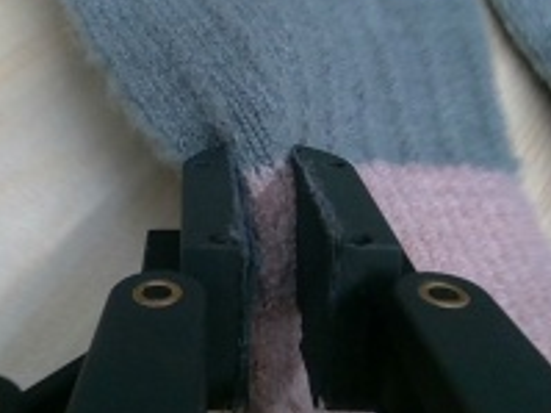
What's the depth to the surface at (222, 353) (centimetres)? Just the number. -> 7.9
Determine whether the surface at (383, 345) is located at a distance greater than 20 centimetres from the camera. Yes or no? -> no
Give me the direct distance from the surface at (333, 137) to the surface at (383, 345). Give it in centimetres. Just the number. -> 6.4
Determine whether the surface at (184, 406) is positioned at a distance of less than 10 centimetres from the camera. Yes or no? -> yes
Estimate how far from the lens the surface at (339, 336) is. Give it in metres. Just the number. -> 0.081
